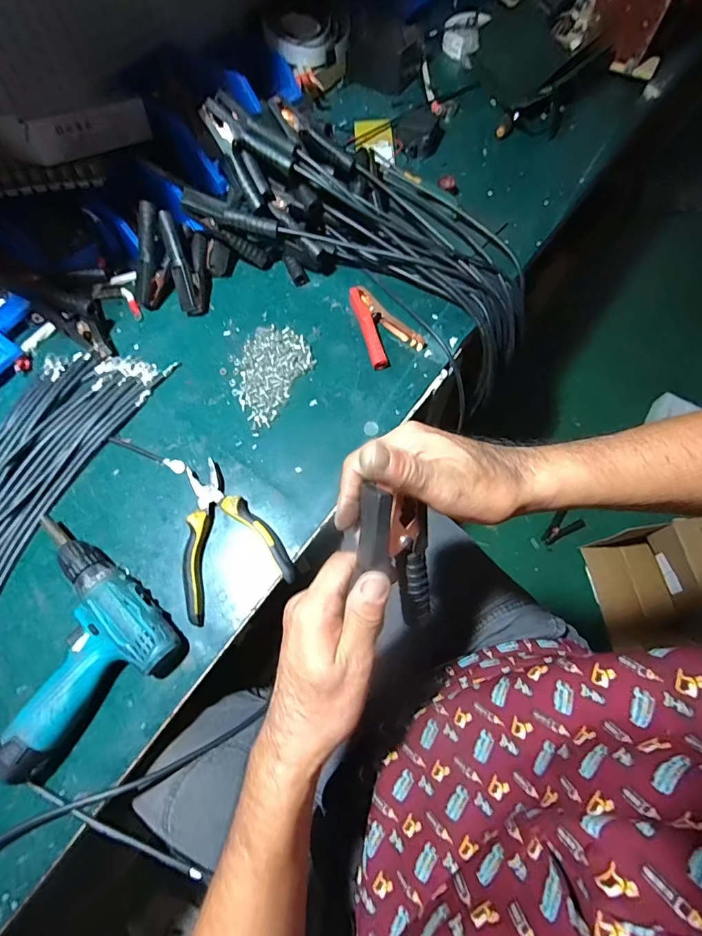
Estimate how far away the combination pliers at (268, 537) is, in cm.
53.3
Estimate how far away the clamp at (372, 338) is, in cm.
63.8
